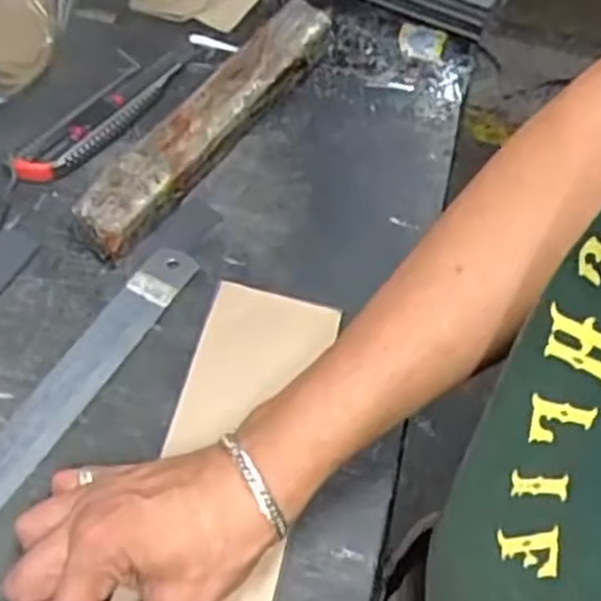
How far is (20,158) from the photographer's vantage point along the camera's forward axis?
0.539 meters

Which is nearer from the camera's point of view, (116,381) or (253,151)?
(116,381)

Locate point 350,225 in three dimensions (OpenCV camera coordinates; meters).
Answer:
(0.034, -0.051, 0.547)

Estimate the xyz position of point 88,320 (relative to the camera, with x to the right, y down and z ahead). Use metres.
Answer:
(-0.131, 0.013, 0.486)

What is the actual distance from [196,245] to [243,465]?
0.208 m

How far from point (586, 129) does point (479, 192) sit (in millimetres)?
51

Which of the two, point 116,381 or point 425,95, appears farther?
point 425,95

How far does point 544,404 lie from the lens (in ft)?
0.964

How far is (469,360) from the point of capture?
35.2 centimetres

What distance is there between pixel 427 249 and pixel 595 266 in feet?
0.320

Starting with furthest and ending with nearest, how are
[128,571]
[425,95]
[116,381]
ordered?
1. [425,95]
2. [116,381]
3. [128,571]

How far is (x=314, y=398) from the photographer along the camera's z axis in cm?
36.1

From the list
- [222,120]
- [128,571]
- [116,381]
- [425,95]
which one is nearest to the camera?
[128,571]

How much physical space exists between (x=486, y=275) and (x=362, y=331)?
6.1 cm

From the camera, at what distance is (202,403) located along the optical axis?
0.442 meters

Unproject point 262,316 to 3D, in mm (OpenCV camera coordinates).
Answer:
(-24, 10, 490)

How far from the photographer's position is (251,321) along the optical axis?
1.596ft

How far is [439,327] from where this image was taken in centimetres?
35.0

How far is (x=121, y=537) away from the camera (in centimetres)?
34.2

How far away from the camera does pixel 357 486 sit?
438 millimetres

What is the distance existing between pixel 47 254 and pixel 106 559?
0.237 m

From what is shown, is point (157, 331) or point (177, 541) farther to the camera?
point (157, 331)

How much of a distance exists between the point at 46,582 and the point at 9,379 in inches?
5.61
